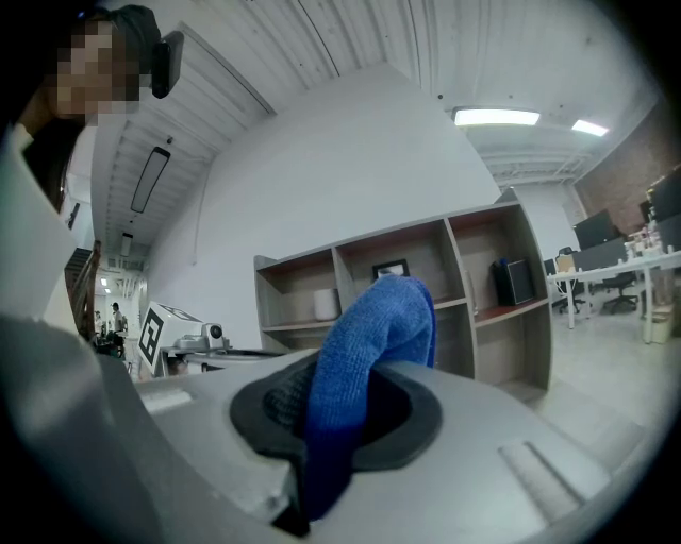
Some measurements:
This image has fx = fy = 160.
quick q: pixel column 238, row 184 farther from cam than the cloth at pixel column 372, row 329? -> yep
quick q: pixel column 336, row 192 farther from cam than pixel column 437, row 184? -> yep
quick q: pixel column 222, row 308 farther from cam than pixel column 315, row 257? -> yep
